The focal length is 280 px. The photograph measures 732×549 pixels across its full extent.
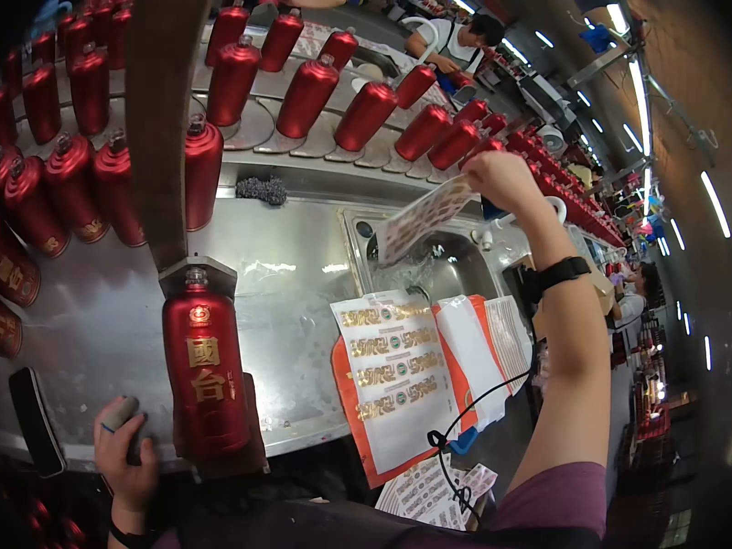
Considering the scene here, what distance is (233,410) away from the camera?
23.6 centimetres

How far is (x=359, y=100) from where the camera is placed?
0.495 metres

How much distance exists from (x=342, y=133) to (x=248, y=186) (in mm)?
242

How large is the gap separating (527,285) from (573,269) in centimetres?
6.5

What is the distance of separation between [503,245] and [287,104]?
2.023 ft

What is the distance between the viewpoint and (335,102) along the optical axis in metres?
0.662

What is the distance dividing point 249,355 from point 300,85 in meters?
0.469

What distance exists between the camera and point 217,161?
1.007 ft

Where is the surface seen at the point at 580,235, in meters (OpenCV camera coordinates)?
(1.257, -0.233, 1.293)

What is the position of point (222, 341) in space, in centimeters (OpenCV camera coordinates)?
(-13.6, 6.3, 23.8)

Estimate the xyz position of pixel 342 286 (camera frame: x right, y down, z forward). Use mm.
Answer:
(-41, 21, 485)

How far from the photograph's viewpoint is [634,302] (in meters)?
1.466

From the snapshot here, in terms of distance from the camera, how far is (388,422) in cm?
40.8

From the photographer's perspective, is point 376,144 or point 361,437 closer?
point 361,437

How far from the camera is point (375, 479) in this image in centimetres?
36.3

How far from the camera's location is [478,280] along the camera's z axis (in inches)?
30.08

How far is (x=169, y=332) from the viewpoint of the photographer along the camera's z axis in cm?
22.3

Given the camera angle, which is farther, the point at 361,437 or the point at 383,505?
the point at 383,505

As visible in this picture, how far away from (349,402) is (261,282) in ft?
0.746

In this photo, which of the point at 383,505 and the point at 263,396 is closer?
the point at 263,396

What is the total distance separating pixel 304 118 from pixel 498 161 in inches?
14.89
